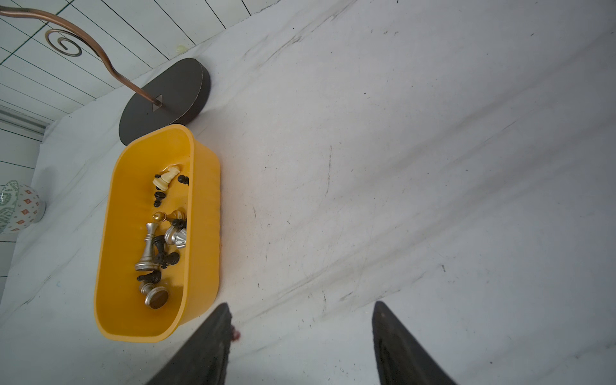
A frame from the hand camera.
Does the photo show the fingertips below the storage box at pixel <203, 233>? yes
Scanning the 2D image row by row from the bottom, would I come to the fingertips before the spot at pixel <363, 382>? no
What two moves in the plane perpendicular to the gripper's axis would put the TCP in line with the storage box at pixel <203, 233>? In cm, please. 11.8 centimeters to the left; 7.0 centimeters down
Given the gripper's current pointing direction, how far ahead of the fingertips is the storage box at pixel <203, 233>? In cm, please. 15.0 centimeters
